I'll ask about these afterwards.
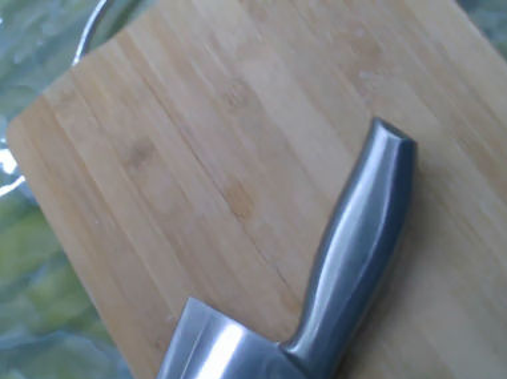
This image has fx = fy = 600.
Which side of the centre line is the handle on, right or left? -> Right
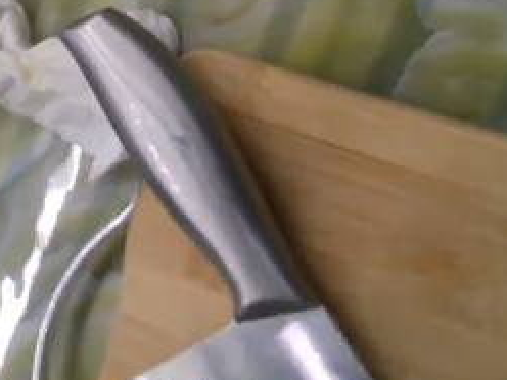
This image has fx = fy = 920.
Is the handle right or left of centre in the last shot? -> Left
